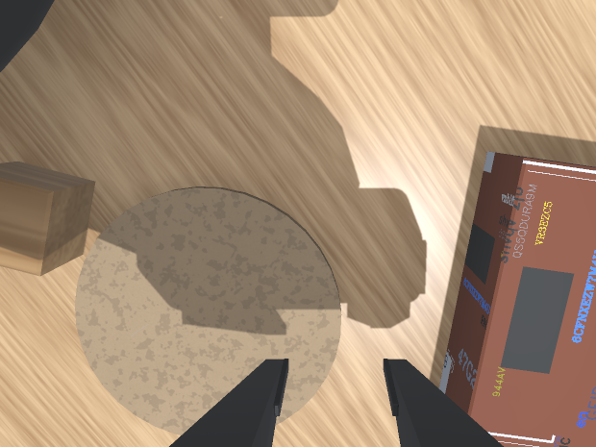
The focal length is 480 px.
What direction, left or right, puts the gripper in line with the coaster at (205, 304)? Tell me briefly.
Left, that's it.
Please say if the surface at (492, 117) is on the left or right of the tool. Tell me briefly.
The surface at (492, 117)? right.
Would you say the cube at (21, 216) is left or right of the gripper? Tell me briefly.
Should be left.
